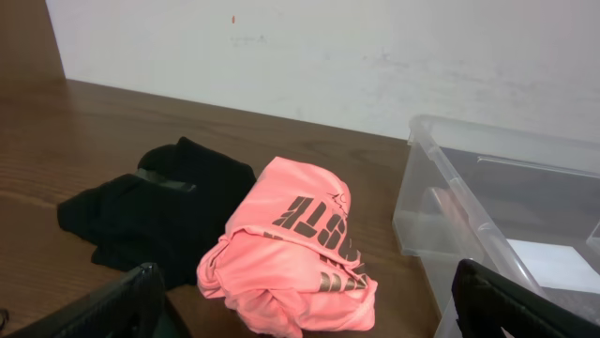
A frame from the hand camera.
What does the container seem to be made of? It seems to be made of clear plastic.
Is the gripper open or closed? The gripper is open, with its two dark fingers spread apart.
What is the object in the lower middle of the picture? It is a crumpled pink piece of fabric with dark printing on it, probably a garment.
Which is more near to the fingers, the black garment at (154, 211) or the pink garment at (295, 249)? the pink garment
